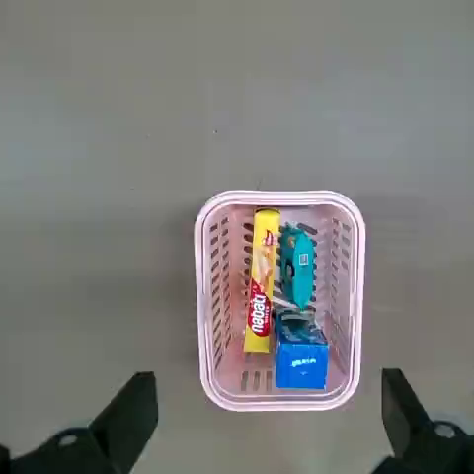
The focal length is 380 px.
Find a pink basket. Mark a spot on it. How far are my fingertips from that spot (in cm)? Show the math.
Where the fingertips would meet: at (272, 372), depth ≈ 15.6 cm
Pink basket: at (205, 327), depth ≈ 46.2 cm
Forward = object depth - fingertip depth = 46.2 - 15.6 = 30.6 cm
Right of the fingertips ≈ -9.8 cm
Down from the fingertips ≈ 5.3 cm
Distance = √(forward² + right² + down²) = √(30.6² + (-9.8)² + 5.3²) = 32.6 cm
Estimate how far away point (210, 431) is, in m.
0.650
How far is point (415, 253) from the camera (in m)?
0.608
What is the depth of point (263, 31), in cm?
54.5
